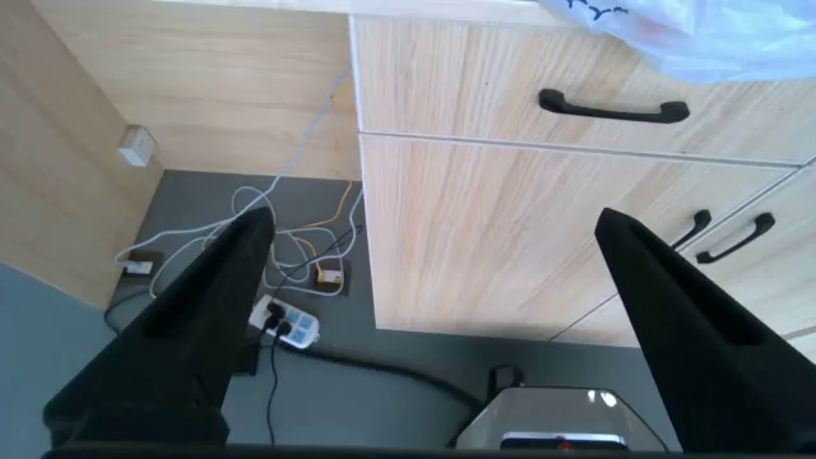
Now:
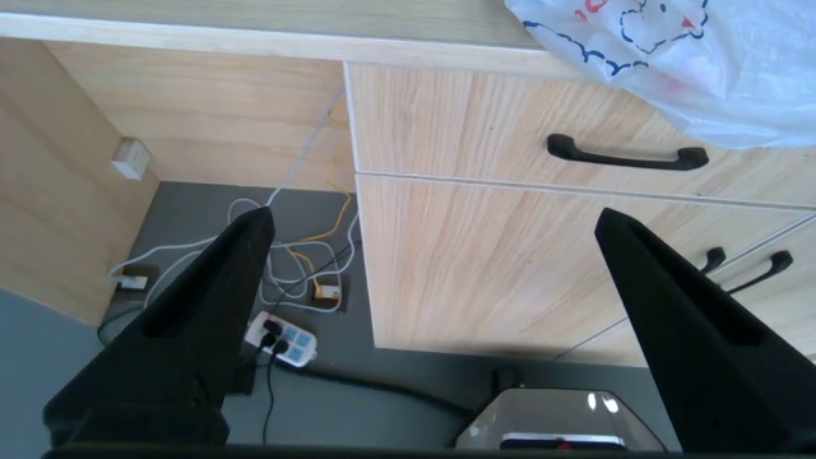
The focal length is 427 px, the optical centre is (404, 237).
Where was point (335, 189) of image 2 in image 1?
[337, 176]
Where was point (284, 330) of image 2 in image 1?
[287, 313]
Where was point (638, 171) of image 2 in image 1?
[624, 127]
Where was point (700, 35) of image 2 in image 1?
out of view
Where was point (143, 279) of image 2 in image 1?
[148, 265]
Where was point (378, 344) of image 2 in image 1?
[379, 326]
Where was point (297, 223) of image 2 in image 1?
[300, 210]
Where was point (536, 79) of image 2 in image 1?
[526, 31]
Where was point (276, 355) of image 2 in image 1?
[279, 336]
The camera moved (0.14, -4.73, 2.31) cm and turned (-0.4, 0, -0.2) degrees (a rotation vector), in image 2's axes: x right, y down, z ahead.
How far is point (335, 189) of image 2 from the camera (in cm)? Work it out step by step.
Same point in image 1: (337, 176)
Lens distortion: small
Without the rotation = (337, 176) rotated by (0.4, 0, 0.2) degrees = (337, 173)
Parallax in y = 173 - 189 = -16 px
Pixels from centre = 173 - 237 = -64 px
Depth = (focal length × move down - pixels from centre × move ahead) / parallax = (427 × (-4.73) - (-64) × 2.31) / (-16) = (-2019.71 - (-147.84)) / (-16) = -1871.87 / (-16) = 117.0 cm
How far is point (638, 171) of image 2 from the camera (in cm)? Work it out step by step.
Same point in image 1: (624, 127)
Lens distortion: small
Without the rotation = (624, 127) rotated by (0.4, 0, 0.2) degrees = (625, 125)
Parallax in y = 125 - 171 = -46 px
Pixels from centre = 125 - 237 = -112 px
Depth = (focal length × move down - pixels from centre × move ahead) / parallax = (427 × (-4.73) - (-112) × 2.31) / (-46) = (-2019.71 - (-258.72)) / (-46) = -1760.99 / (-46) = 38.3 cm
